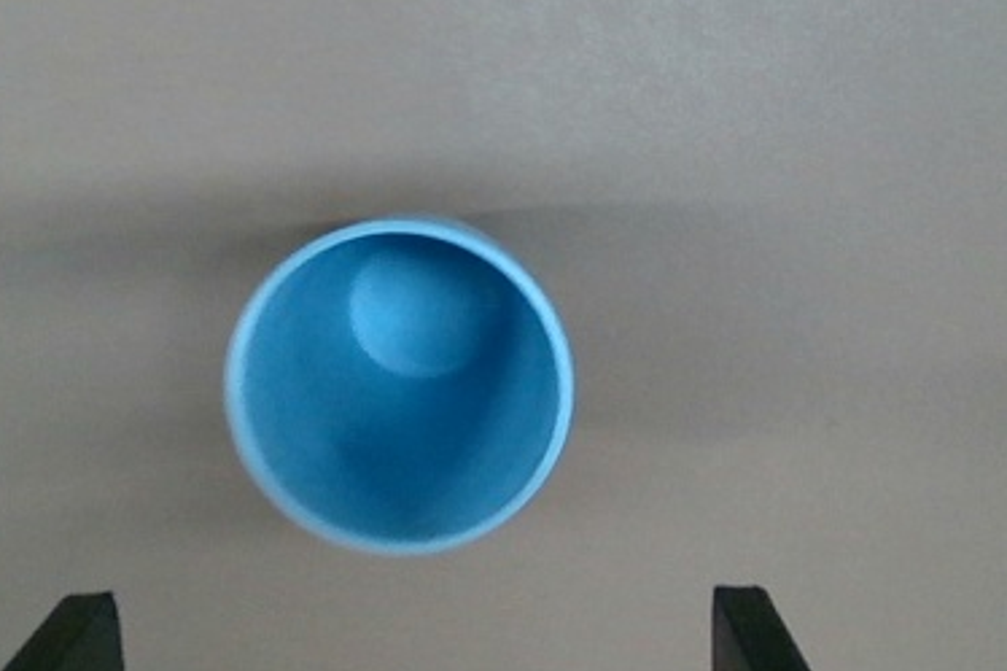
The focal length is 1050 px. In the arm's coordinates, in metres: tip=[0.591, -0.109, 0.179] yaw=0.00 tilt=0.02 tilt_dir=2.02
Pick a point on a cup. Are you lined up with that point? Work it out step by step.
Cup: pixel (399, 357)
Where the gripper would land: (454, 355)
Offset right in the image ≈ -0.019 m
Offset up in the image ≈ 0.000 m
Image right, in the arm's axes = (cos(yaw), sin(yaw)) = (cos(0.00), sin(0.00)) = (1.000, 0.000)
Image up, in the arm's axes = (-sin(yaw), cos(yaw)) = (0.000, 1.000)
Move = offset right × image right + offset up × image up = -0.019 × (1.000, 0.000) + 0.000 × (0.000, 1.000) = (-0.019, 0.000) m
Goal = tip + move = (0.591, -0.109) + (-0.019, 0.000) = (0.572, -0.109) m
Distance to move = √((-0.019)² + 0.000²) = 0.019 m
Lined up (within 0.02 m)? 0.019 < 0.02, so yes
